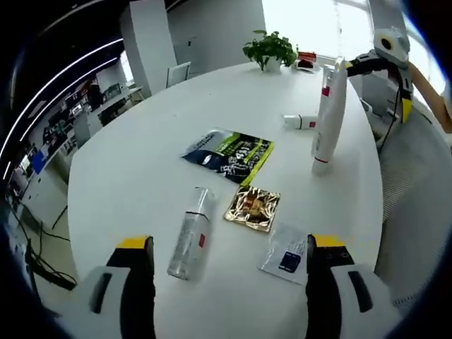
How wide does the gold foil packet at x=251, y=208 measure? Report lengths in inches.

2.4in

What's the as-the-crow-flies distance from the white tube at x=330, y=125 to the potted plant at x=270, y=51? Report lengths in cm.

91.1cm

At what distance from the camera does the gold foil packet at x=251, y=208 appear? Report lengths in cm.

19.7cm

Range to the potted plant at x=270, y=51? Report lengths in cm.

71.3cm

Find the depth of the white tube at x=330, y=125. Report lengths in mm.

151mm

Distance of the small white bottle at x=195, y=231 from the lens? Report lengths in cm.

15.8cm

